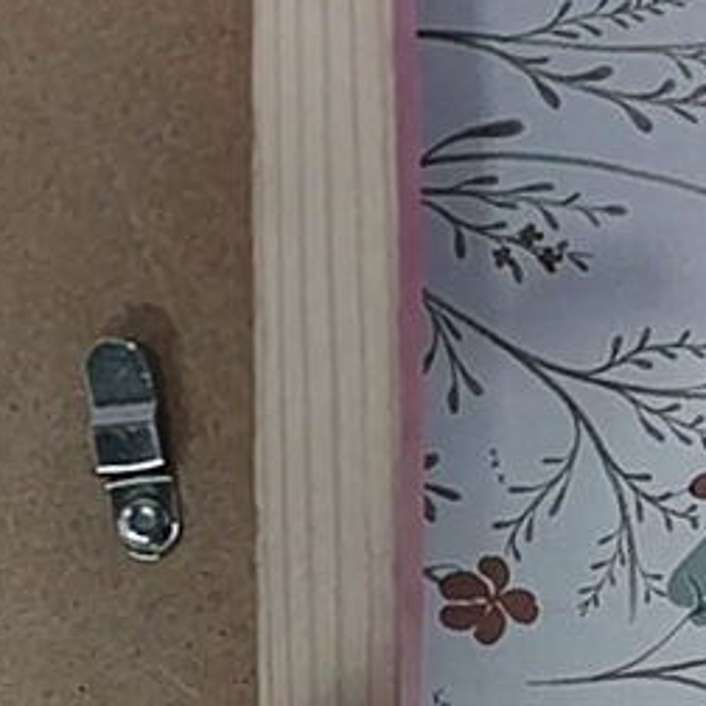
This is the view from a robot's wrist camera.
Question: What is the longest measurement of the small metal clip near (124, 388)? Answer in mm. Leave out the unit.
Answer: 34

Question: Do you know how wide the small metal clip near (124, 388) is? Answer in mm. Leave out the unit.
Answer: 11

Question: depth from camera for the small metal clip near (124, 388)
Answer in mm. Leave out the unit.
Answer: 142

